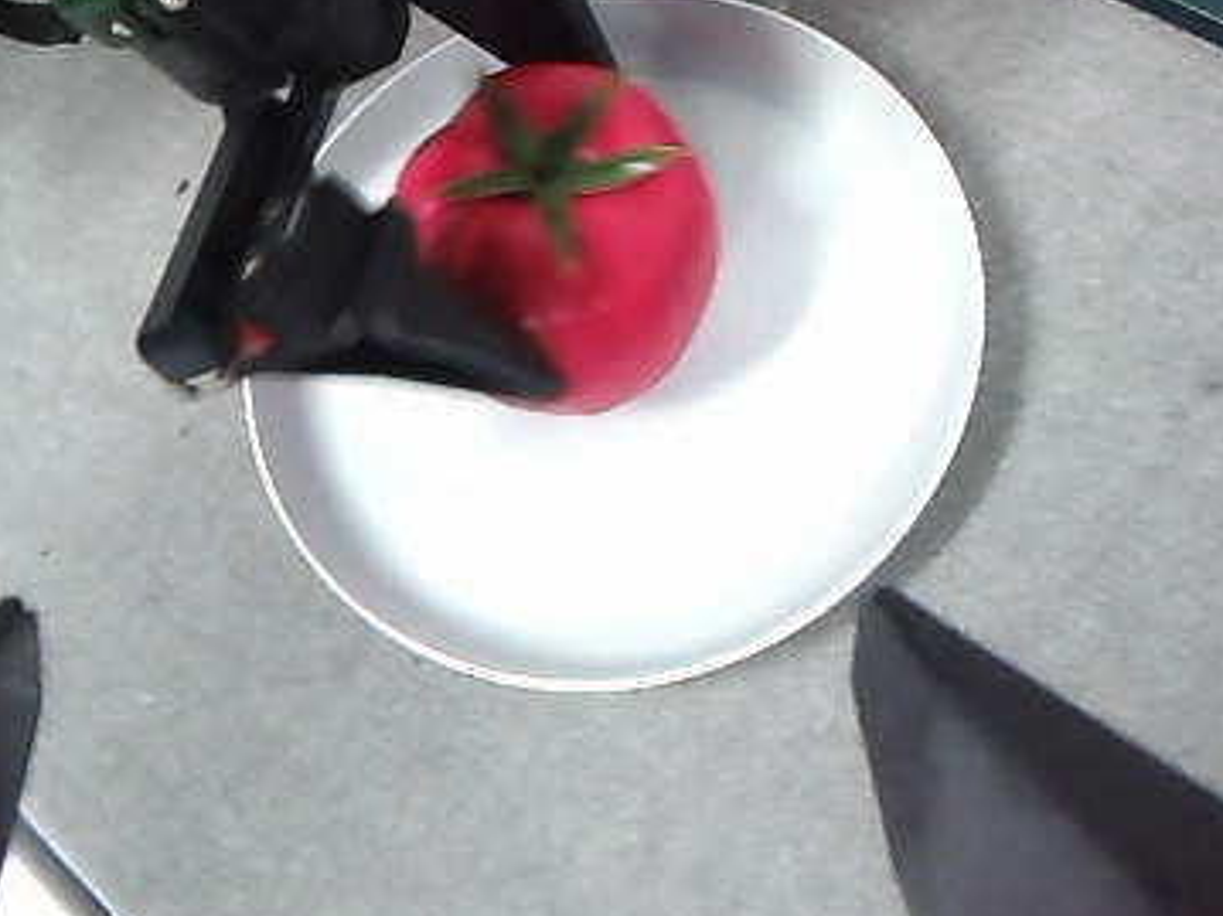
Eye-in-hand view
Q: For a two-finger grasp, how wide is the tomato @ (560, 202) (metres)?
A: 0.075 metres
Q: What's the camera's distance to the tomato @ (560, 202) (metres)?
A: 0.329 metres
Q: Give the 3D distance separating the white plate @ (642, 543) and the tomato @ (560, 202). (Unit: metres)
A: 0.090 metres
